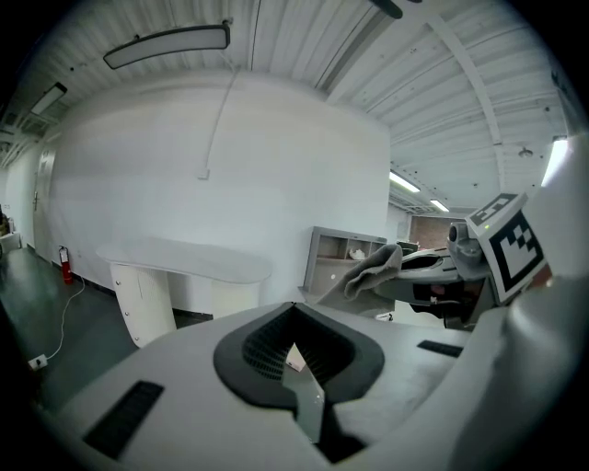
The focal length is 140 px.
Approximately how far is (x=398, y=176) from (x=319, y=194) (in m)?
1.93

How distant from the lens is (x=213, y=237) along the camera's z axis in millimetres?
1075

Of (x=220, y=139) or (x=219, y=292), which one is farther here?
(x=220, y=139)

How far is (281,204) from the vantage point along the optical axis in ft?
3.90

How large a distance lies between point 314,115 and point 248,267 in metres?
1.55

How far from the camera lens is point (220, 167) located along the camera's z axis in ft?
3.33

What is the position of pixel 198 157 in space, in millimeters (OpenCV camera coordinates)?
(-801, -659, 952)

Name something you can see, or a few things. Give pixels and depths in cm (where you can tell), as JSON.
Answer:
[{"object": "plain white wall", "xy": [230, 155], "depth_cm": 102.4}, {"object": "ribbed white ceiling", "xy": [303, 46]}]

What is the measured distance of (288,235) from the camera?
1238 mm

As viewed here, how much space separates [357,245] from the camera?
1.40m

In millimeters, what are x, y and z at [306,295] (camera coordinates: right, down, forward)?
(119, 529, 1159)

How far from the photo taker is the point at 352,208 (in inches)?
54.51

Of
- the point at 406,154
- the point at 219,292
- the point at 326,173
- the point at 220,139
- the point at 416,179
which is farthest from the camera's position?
the point at 416,179

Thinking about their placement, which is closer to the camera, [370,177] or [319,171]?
[319,171]

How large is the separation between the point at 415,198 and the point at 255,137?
498.4cm

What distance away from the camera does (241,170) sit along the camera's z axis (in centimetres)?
106.5

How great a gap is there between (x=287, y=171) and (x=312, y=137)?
0.46 m

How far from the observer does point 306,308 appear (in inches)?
3.80
